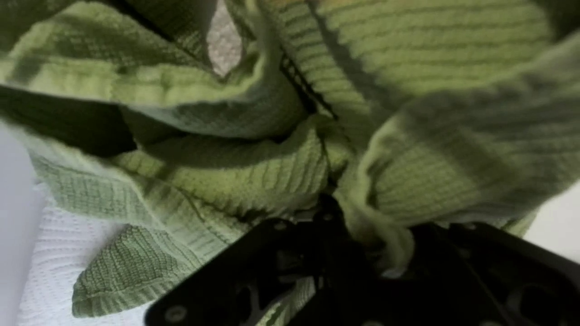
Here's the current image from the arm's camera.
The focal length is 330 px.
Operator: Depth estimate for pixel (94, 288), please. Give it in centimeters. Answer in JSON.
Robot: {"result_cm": 19.1}
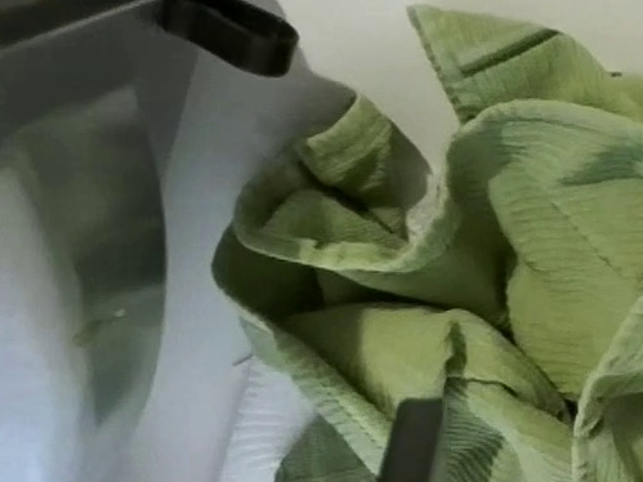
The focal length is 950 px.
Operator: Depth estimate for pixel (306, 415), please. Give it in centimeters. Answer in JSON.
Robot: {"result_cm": 47.0}
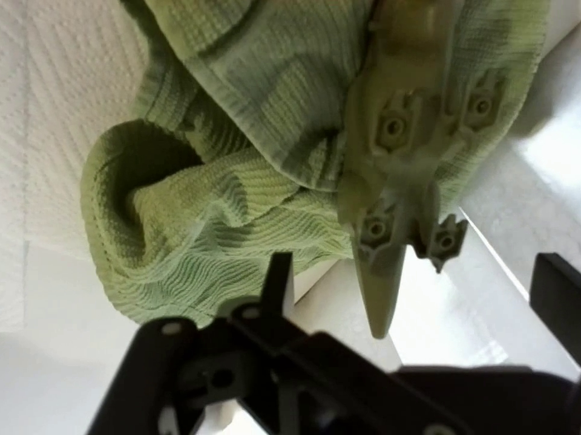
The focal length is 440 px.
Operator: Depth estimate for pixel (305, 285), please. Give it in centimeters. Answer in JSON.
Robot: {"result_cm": 35.0}
